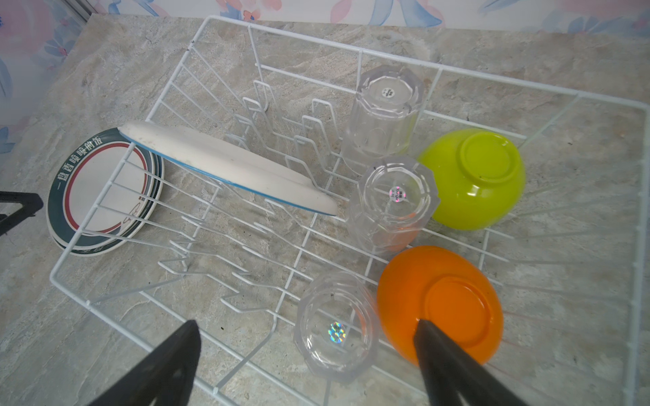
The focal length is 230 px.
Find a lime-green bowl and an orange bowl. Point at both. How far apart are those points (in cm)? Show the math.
Lime-green bowl: pixel (472, 159), depth ≈ 22.4 cm
Orange bowl: pixel (432, 285), depth ≈ 20.1 cm
Gap across the image ≈ 12.0 cm
Depth gap = 22.4 - 20.1 = 2.3 cm
Straight-line distance = sqrt(gap across the image^2 + depth gap^2) = sqrt(12.0^2 + 2.3^2) = 12.2 cm
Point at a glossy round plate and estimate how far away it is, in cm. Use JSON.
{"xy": [84, 172], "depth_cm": 37.8}
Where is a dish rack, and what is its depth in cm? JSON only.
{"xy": [222, 261], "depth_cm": 32.0}
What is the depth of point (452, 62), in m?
0.35
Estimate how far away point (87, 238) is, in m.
0.34
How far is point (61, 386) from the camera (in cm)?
30.5
